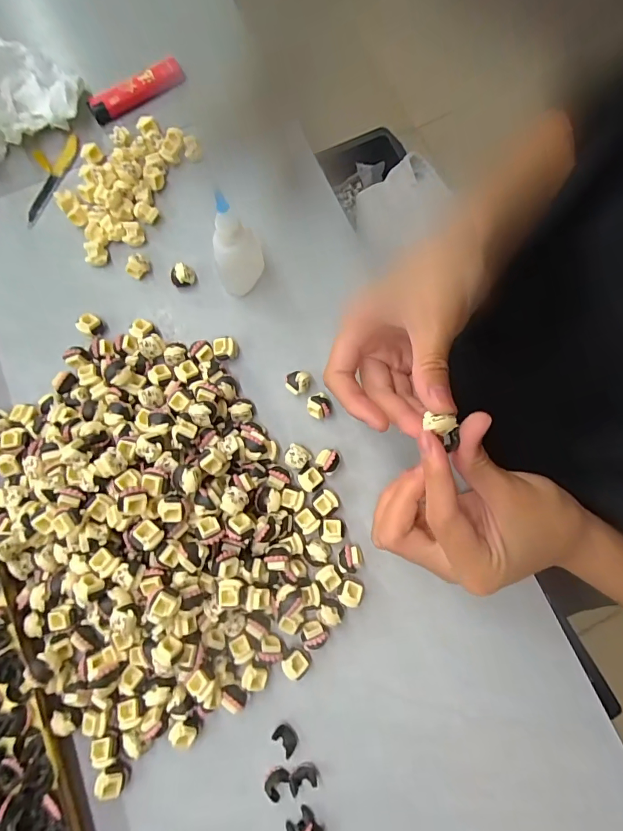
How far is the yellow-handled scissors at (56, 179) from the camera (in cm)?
32.6
